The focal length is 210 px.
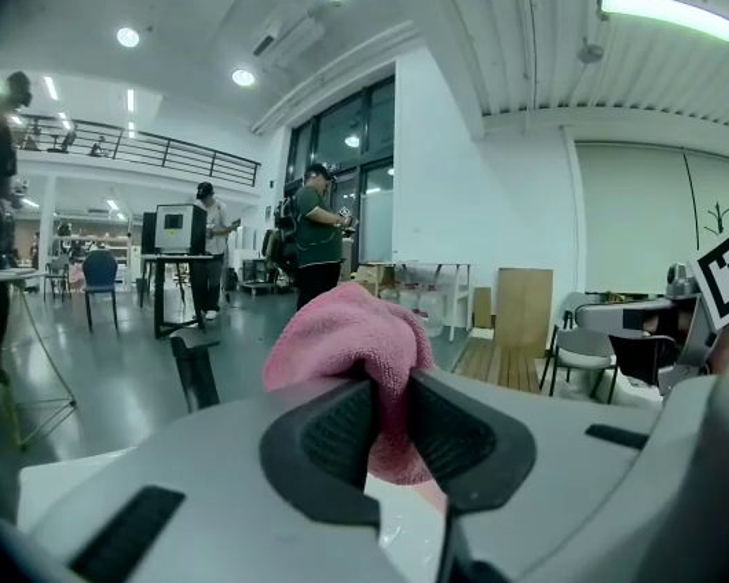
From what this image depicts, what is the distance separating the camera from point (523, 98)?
1.377 m

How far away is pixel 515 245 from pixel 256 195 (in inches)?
234.48

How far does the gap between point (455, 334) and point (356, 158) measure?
3446mm

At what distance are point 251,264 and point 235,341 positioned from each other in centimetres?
382.2

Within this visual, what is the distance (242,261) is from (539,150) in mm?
6247

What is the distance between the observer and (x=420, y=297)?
2.147 metres

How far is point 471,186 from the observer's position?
219.1cm

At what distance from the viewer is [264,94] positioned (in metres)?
3.718

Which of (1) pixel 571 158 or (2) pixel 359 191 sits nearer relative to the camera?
(1) pixel 571 158

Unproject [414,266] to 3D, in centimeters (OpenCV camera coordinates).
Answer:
(64.9, -32.7, 264.8)

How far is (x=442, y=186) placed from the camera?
7.878 feet

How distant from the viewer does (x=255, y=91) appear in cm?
355.4

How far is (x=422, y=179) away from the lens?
2544mm

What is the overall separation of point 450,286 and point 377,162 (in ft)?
8.520

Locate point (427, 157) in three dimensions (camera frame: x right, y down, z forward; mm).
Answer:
(841, -1865, 2476)

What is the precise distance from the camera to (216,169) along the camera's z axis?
416.8cm

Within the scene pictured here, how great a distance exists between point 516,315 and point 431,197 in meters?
1.821

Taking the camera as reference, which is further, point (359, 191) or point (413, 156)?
point (359, 191)

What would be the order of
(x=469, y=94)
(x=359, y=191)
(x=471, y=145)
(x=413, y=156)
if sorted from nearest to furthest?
(x=469, y=94), (x=471, y=145), (x=413, y=156), (x=359, y=191)

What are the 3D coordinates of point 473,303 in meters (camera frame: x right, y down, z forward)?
(1.284, 0.159, 2.282)

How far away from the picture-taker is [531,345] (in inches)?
74.08

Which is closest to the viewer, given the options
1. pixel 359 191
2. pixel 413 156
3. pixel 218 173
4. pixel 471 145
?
pixel 471 145

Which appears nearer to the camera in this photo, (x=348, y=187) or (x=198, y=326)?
(x=198, y=326)
